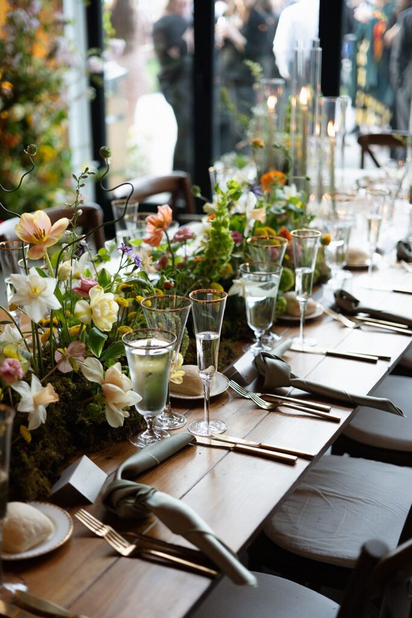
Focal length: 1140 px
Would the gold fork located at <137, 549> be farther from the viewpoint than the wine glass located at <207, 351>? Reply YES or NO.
NO.
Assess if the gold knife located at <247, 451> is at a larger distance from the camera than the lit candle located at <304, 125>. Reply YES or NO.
NO.
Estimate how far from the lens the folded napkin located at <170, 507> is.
1.42 m.
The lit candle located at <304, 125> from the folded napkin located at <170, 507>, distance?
1.47 m.
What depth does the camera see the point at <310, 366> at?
1.95 m.
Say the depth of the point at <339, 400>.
1.79 m.
